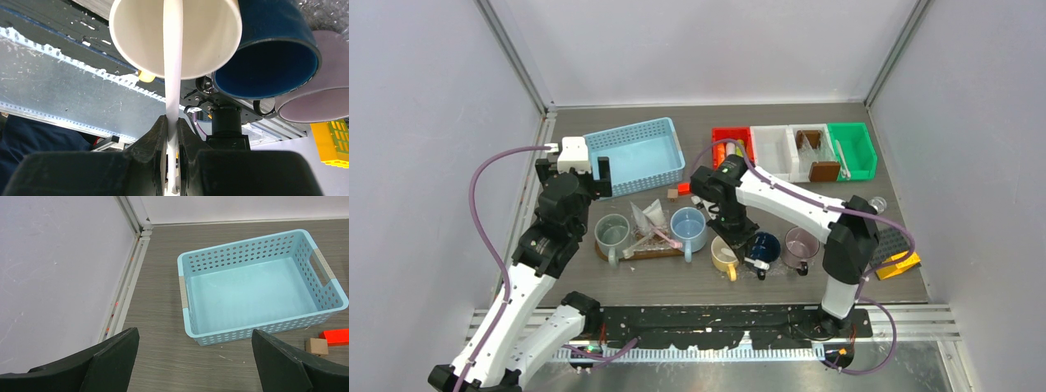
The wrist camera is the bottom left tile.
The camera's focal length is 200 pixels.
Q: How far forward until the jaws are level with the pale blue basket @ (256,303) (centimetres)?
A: 22.6 cm
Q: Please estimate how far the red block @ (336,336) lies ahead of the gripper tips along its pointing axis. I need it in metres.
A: 0.123 m
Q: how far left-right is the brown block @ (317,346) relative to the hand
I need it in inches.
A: 8.9 in right
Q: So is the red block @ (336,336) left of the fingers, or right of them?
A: Right
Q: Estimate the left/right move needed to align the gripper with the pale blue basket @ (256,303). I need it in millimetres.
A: 138 mm right
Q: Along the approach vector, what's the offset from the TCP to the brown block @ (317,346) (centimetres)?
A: 10.5 cm
